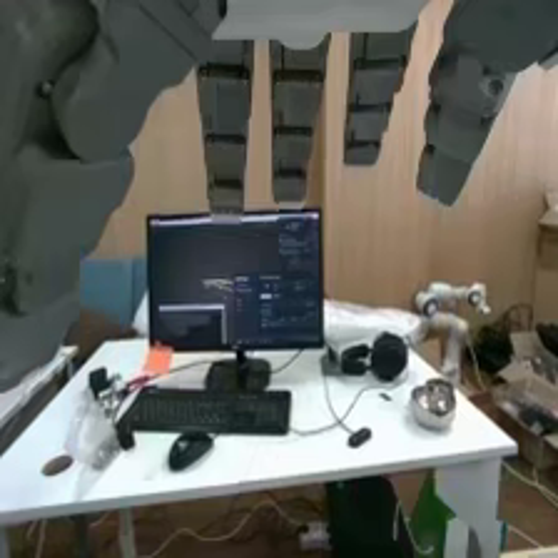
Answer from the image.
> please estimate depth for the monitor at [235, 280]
about 3.4 feet
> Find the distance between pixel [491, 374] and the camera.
about 9.2 feet
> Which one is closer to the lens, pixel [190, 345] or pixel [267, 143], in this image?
pixel [190, 345]
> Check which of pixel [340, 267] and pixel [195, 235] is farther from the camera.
pixel [340, 267]
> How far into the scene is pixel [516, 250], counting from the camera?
about 9.8 feet
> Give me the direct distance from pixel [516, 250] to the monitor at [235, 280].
about 9.6 feet
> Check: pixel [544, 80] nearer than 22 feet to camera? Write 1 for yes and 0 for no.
1
